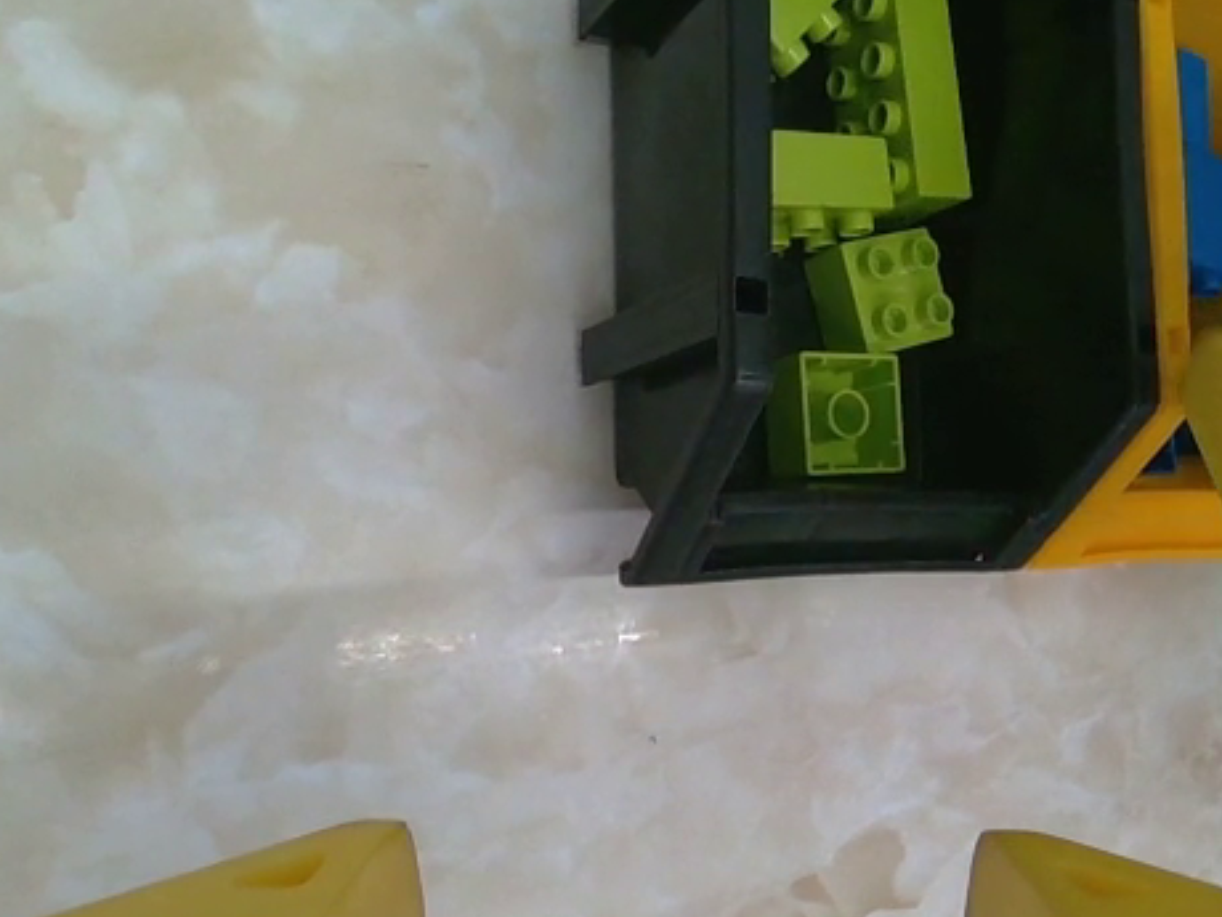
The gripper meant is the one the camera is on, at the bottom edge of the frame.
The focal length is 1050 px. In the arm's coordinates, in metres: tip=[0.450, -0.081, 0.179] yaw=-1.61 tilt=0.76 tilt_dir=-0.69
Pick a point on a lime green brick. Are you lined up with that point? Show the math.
Lime green brick: pixel (896, 62)
Going straight down, the gripper lands at: (332, 723)
Error right in the picture ≈ 0.130 m
Error up in the picture ≈ 0.173 m
Picture right, in the arm's axes = (cos(yaw), sin(yaw)) = (cos(-1.61), sin(-1.61)) = (-0.039, -0.999)
Picture up, in the arm's axes = (-sin(yaw), cos(yaw)) = (0.999, -0.039)
Move = error right × picture right + error up × picture up = 0.130 × (-0.039, -0.999) + 0.173 × (0.999, -0.039) = (0.168, -0.137) m
New position = tip + move = (0.450, -0.081) + (0.168, -0.137) = (0.618, -0.218) m
Length of the move = √(0.168² + (-0.137)²) = 0.217 m
Lined up (within 0.02 m)? 0.217 ≥ 0.02, so no
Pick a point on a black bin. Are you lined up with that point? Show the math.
Black bin: pixel (1032, 402)
Going straight down, the gripper lands at: (332, 723)
Error right in the picture ≈ 0.164 m
Error up in the picture ≈ 0.081 m
Picture right, in the arm's axes = (cos(yaw), sin(yaw)) = (cos(-1.61), sin(-1.61)) = (-0.039, -0.999)
Picture up, in the arm's axes = (-sin(yaw), cos(yaw)) = (0.999, -0.039)
Move = error right × picture right + error up × picture up = 0.164 × (-0.039, -0.999) + 0.081 × (0.999, -0.039) = (0.075, -0.167) m
New position = tip + move = (0.450, -0.081) + (0.075, -0.167) = (0.525, -0.248) m
Length of the move = √(0.075² + (-0.167)²) = 0.183 m
Lined up (within 0.02 m)? 0.183 ≥ 0.02, so no
